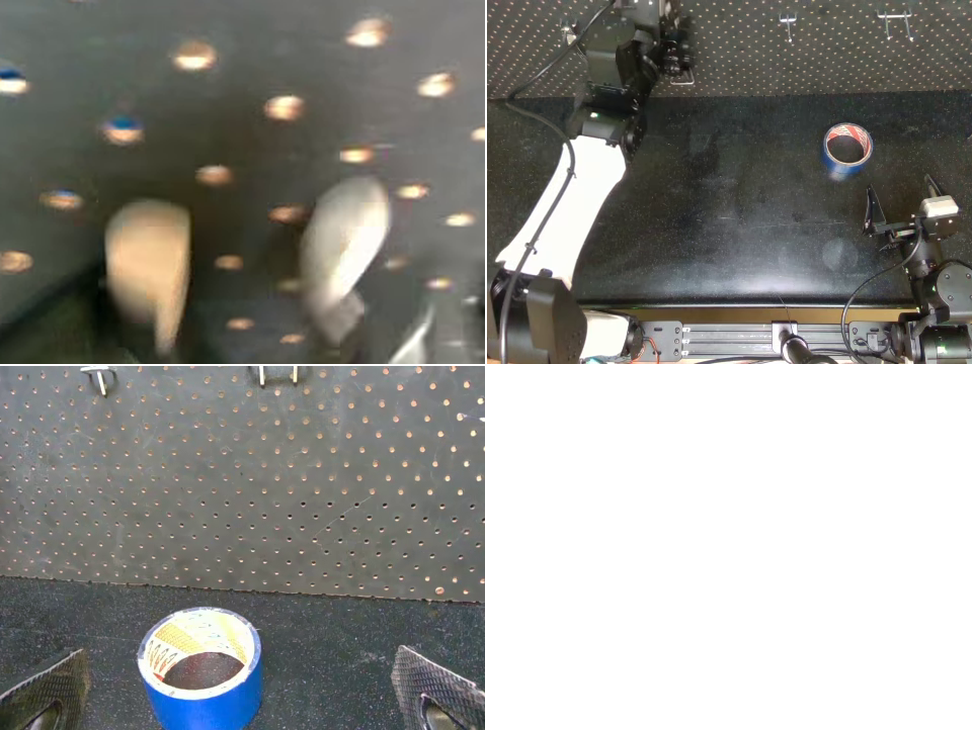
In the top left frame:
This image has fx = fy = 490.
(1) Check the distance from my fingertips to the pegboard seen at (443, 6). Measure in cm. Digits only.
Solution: 6.1
